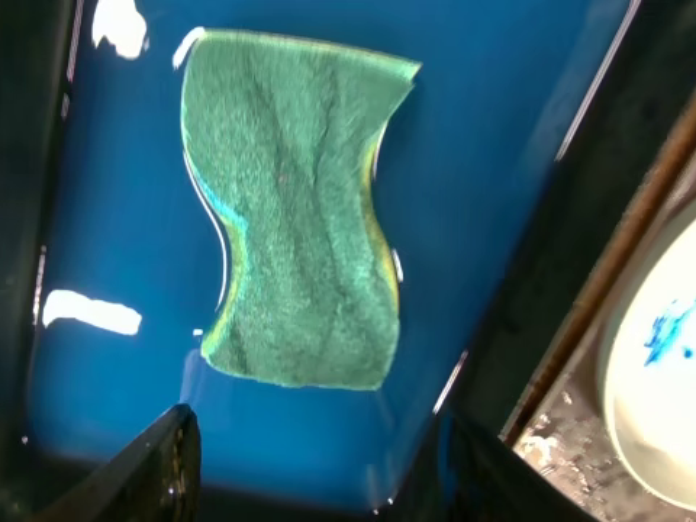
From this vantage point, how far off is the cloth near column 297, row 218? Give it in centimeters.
I'd say 15 centimeters.
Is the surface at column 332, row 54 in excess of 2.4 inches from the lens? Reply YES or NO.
YES
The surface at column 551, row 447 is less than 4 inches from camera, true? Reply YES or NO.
NO
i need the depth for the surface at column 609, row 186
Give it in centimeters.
It's 16 centimeters away.
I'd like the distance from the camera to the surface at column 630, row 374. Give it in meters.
Close to 0.22 meters.
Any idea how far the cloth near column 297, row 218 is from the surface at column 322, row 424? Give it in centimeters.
Roughly 11 centimeters.
